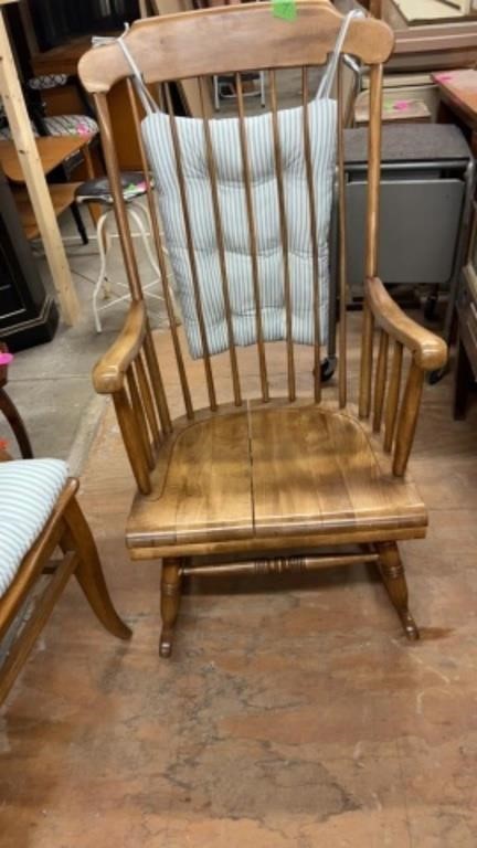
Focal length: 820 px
Say which is more distant from the camera: the white metal stool or the turned front leg located at 396,585.
[A] the white metal stool [B] the turned front leg
=> A
What's the camera depth reading for the chair back post located at 372,236?
[A] 0.6 m [B] 0.9 m [C] 1.4 m
=> C
Could you figure out which of the spot at pixel 101,520 and the wooden chair seat located at 273,483 is farther away?
[A] the wooden chair seat located at 273,483 [B] the spot at pixel 101,520
=> B
What's the distance from my viewpoint to the striped seat cushion located at 240,220?
[A] 1.0 m [B] 1.5 m [C] 2.4 m
=> B
